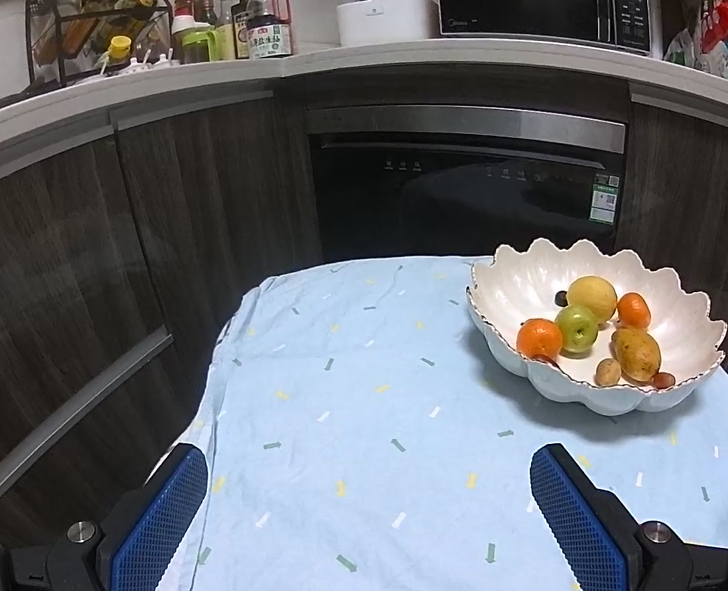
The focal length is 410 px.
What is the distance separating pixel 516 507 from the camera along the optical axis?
24.4 centimetres

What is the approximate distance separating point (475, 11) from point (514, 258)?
58.2 cm

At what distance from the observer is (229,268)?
2.332 feet

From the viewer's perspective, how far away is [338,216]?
2.751 ft

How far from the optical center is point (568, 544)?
0.074 meters

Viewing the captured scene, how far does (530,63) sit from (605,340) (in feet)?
1.377

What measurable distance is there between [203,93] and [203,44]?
317mm

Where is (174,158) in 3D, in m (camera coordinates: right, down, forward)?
(-0.288, -0.214, 0.551)

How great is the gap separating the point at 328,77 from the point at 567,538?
788mm

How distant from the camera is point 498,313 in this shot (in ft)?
1.384

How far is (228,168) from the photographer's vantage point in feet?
2.172

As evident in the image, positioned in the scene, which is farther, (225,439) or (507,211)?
(507,211)

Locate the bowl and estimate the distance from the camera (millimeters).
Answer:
(699, 320), 330 millimeters

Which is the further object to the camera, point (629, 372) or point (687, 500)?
point (629, 372)

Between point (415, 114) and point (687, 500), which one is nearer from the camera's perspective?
point (687, 500)

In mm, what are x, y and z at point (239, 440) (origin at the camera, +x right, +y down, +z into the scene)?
(-106, 120, 315)

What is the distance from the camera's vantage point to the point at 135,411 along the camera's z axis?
1.800 feet

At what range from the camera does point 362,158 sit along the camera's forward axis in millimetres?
749
